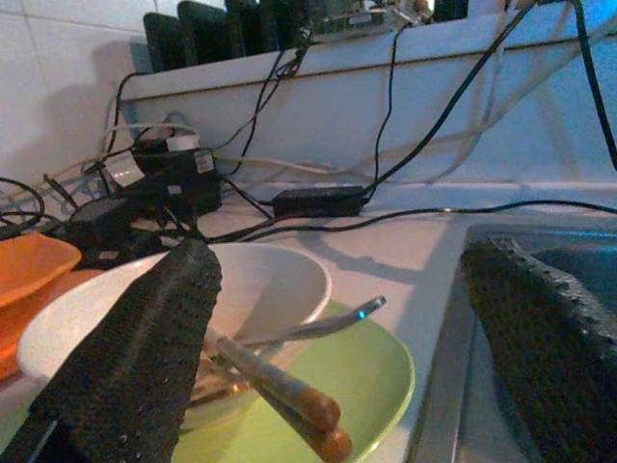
**the depth at the metal spoon at x=318, y=323, in cm? Roughly is fine.**
I'd estimate 17 cm.

**The spot at x=149, y=354 or the spot at x=146, y=186, which one's closer?**
The spot at x=149, y=354 is nearer.

**Say the depth of the spot at x=372, y=128. [cm] Roughly is fine.**
The depth is 53 cm.

**What depth would a depth sensor at the camera report for the spot at x=32, y=46, in cm? Roughly is fine.**
Close to 60 cm.

